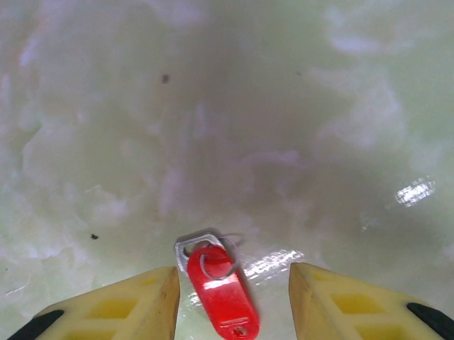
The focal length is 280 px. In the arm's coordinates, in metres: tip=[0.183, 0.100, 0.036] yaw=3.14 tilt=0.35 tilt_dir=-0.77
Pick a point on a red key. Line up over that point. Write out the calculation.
Red key: pixel (230, 311)
Going straight down, the gripper lands at: (249, 244)
Gap right in the picture ≈ -0.008 m
Gap up in the picture ≈ -0.031 m
Picture right, in the arm's axes = (cos(yaw), sin(yaw)) = (cos(3.14), sin(3.14)) = (-1.000, 0.002)
Picture up, in the arm's axes = (-sin(yaw), cos(yaw)) = (-0.002, -1.000)
Move = gap right × picture right + gap up × picture up = -0.008 × (-1.000, 0.002) + (-0.031) × (-0.002, -1.000) = (0.008, 0.031) m
New position = tip + move = (0.183, 0.100) + (0.008, 0.031) = (0.191, 0.131) m
Length of the move = √(0.008² + 0.031²) = 0.032 m
Lined up before moving (within 0.02 m)? 0.032 ≥ 0.02, so no
